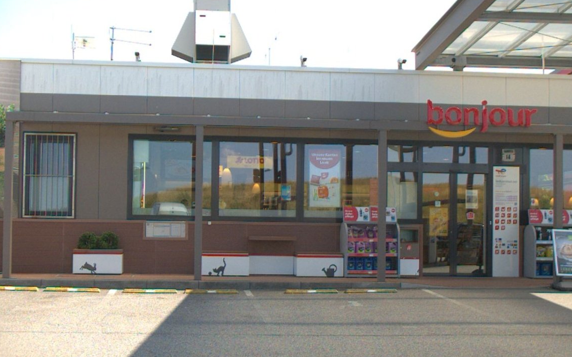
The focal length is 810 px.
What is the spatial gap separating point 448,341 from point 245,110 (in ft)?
29.0

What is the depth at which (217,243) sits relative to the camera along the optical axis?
57.2ft

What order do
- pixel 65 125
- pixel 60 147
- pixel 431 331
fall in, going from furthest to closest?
pixel 60 147, pixel 65 125, pixel 431 331

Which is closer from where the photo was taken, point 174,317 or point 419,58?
point 174,317

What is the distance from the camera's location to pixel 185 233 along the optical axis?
17418 mm

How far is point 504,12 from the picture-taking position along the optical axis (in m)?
15.8

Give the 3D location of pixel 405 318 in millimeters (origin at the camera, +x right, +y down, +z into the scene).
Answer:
(1732, 1934, 11839)

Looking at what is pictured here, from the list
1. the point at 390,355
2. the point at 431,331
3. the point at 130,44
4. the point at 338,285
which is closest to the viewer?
the point at 390,355

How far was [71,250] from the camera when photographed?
17.0 metres

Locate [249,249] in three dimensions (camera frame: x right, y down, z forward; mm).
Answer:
(-793, 1461, 17446)

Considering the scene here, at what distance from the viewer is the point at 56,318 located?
11.1 m

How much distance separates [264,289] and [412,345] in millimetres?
6340

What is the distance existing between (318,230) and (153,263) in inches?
143

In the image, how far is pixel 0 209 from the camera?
16.8 meters

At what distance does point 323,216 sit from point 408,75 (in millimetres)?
3560

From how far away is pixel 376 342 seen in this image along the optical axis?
9.84m

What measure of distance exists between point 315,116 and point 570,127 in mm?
5264

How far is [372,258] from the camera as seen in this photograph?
1736cm

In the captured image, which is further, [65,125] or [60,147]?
[60,147]

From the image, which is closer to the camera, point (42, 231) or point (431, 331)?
point (431, 331)

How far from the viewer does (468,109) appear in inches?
655

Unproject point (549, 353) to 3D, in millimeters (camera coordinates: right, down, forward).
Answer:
(2944, 1877, 9215)

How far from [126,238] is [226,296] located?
12.0ft
